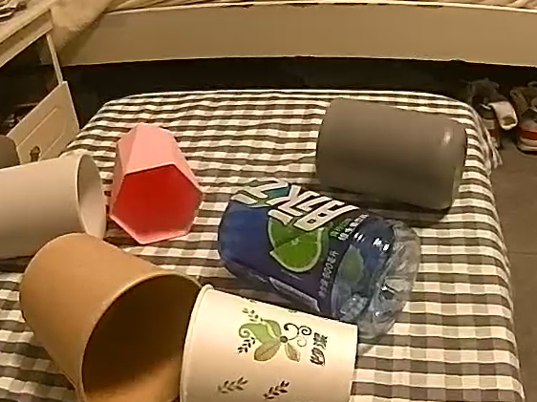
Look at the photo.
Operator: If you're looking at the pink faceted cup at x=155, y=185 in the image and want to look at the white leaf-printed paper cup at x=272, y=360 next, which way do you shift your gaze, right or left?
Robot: right
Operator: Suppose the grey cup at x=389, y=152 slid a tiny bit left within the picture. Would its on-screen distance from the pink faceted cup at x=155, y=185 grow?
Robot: no
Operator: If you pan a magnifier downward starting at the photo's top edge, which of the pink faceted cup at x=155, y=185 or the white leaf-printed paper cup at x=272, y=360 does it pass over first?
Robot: the pink faceted cup
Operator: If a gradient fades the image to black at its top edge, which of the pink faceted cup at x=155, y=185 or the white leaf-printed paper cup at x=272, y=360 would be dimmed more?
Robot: the pink faceted cup
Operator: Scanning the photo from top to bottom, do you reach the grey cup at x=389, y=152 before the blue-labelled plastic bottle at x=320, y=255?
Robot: yes
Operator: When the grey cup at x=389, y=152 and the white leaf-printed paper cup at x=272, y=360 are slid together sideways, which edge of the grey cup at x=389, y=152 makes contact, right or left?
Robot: left
